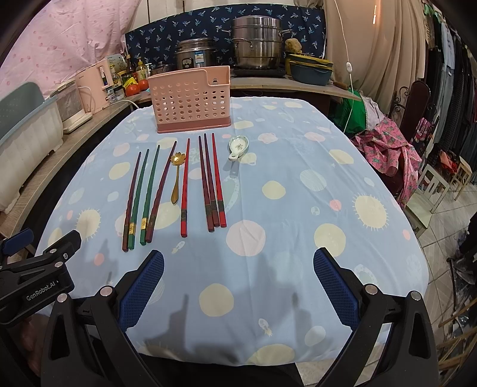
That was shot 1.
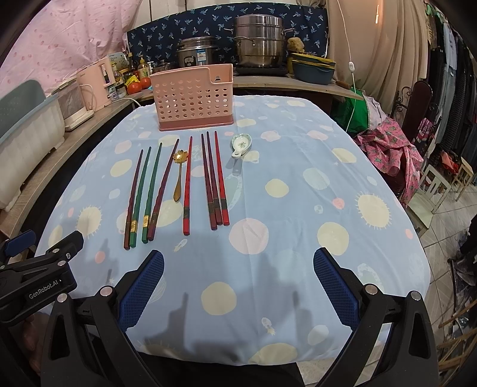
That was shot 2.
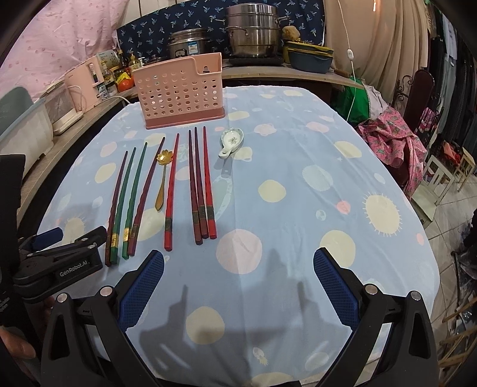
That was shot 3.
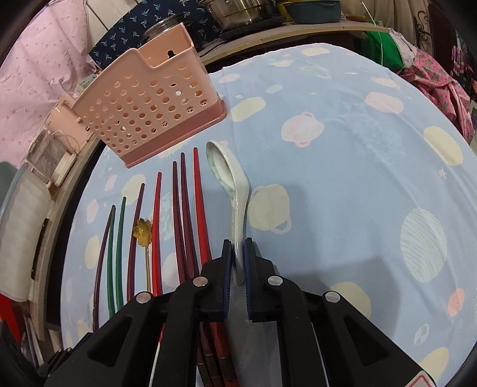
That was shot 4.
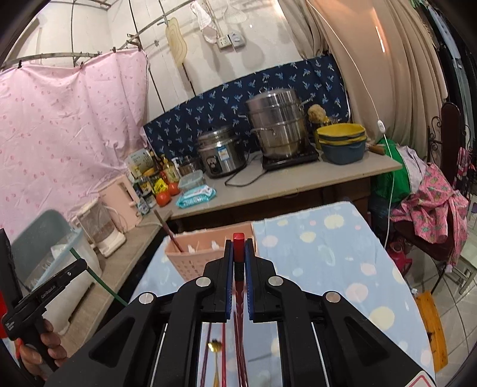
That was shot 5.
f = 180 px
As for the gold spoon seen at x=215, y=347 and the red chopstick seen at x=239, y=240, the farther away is the gold spoon.
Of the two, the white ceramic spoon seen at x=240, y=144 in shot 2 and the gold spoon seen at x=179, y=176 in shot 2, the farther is the white ceramic spoon.
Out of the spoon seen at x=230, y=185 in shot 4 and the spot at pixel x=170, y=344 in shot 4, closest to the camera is the spot at pixel x=170, y=344 in shot 4.
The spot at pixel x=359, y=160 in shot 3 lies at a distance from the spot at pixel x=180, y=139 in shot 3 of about 32.1 cm.
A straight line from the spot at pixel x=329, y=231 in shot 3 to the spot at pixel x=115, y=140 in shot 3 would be 45.3 cm long.
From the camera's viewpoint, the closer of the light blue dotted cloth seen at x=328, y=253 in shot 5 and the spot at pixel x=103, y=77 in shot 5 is the light blue dotted cloth seen at x=328, y=253 in shot 5.
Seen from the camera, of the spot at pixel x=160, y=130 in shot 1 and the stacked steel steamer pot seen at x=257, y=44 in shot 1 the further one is the stacked steel steamer pot seen at x=257, y=44 in shot 1.
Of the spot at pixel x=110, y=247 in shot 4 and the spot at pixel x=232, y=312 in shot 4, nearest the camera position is the spot at pixel x=232, y=312 in shot 4.
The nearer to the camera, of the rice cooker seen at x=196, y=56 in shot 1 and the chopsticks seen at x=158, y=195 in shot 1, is the chopsticks.
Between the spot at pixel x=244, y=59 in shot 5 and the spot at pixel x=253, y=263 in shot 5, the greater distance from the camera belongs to the spot at pixel x=244, y=59 in shot 5.
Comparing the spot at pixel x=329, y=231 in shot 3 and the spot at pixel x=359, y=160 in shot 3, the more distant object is the spot at pixel x=359, y=160 in shot 3.
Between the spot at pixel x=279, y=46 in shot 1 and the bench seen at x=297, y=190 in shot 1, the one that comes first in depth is the bench seen at x=297, y=190 in shot 1.
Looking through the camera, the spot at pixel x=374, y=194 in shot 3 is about 21.2 cm away.
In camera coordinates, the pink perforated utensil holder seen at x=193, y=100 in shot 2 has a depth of 35.8 cm.
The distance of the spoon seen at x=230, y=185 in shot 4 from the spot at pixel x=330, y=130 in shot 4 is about 10.3 cm.
